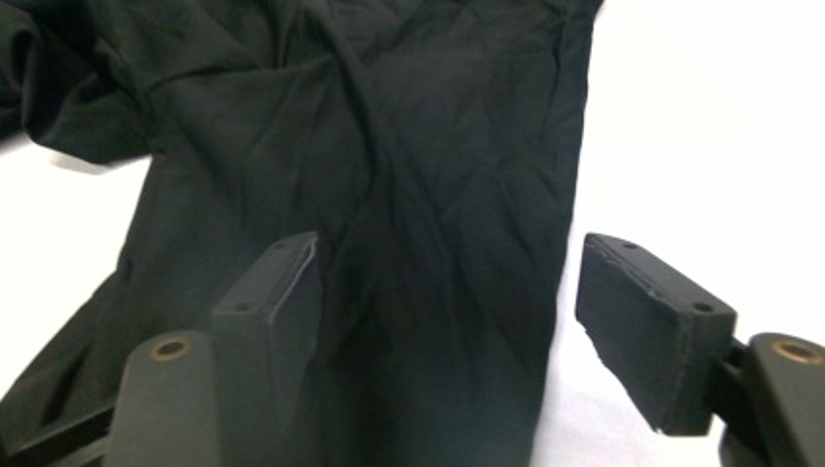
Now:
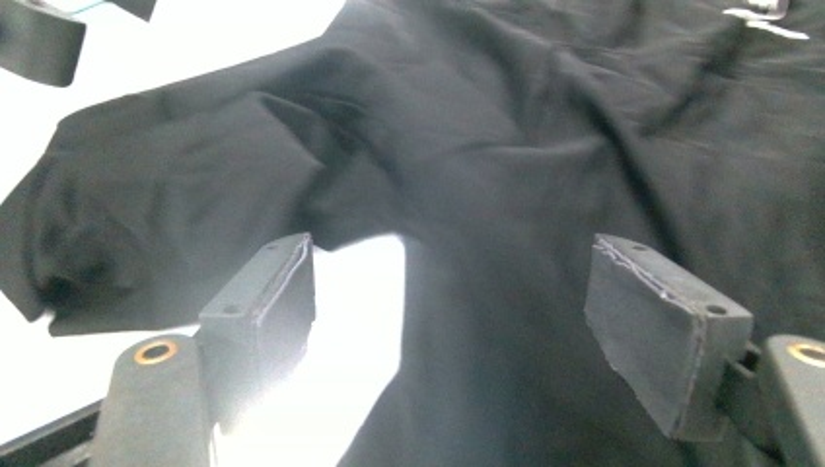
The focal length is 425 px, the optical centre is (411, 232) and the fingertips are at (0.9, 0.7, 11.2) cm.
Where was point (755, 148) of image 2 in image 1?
[462, 52]
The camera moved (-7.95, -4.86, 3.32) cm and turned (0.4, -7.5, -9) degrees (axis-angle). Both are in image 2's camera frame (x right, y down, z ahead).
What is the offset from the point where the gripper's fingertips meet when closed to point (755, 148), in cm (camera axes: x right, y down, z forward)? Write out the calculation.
Same point in image 1: (462, 52)
Lens distortion: small
Without the rotation = (462, 52) rotated by (-0.4, 7.5, 9) degrees = (548, 65)
Parallax in x = 548 - 755 = -207 px
Pixels from centre = 548 - 411 = 137 px
Depth = (focal length × move right - pixels from centre × move ahead) / parallax = (425 × (-7.95) - 137 × 3.32) / (-207) = (-3378.75 - 454.84) / (-207) = -3833.59 / (-207) = 18.5 cm
Right of the camera ≈ 15.2 cm
Down from the camera ≈ -3.7 cm
From the fingertips = (right, down, depth) - fingertips = (15.2, -3.7, 18.5) - (0.9, 0.7, 11.2) = (14.3, -4.4, 7.3) cm
Between the fingers? no
